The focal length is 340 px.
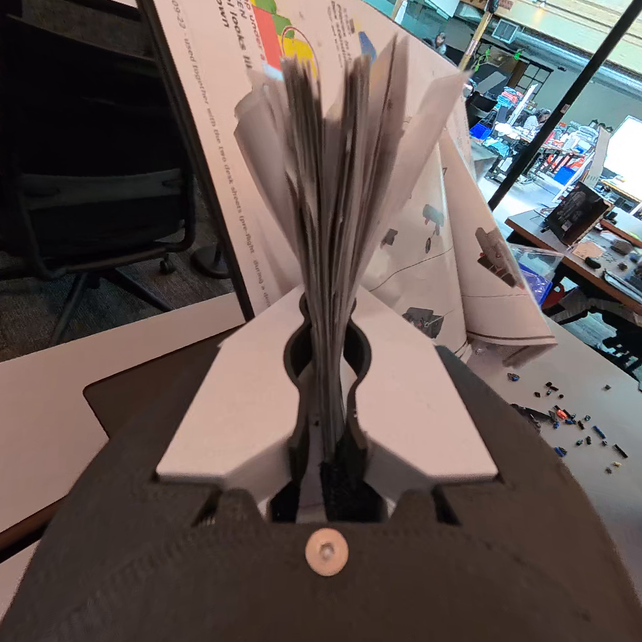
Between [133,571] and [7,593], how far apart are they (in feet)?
1.022

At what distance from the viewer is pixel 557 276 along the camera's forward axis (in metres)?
1.742

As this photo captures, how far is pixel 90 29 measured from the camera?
0.640 metres

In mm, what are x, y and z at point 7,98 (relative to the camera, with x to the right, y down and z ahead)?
(-575, -411, 638)

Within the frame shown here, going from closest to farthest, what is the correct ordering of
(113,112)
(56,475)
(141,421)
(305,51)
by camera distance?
(141,421) → (305,51) → (56,475) → (113,112)

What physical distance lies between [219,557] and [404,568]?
26mm

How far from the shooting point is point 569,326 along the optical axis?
2.621 m

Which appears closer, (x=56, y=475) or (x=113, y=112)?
(x=56, y=475)

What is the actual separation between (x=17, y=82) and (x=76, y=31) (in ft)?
0.464

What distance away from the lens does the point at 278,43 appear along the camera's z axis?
17.2 centimetres

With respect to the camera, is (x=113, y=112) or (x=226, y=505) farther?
(x=113, y=112)

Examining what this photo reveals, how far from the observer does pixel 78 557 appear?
0.177 feet

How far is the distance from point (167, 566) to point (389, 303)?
0.597ft

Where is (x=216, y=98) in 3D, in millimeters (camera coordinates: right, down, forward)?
(-43, -93, 143)

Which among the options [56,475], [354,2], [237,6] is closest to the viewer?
[237,6]

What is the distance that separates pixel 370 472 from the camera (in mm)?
72

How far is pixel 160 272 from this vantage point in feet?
5.260

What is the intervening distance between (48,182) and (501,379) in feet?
3.527

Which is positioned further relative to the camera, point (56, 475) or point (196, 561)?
point (56, 475)

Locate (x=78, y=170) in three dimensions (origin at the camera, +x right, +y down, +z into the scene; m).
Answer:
(-0.585, -0.367, 0.837)

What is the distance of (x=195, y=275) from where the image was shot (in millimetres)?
1677

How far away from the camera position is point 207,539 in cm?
5.2
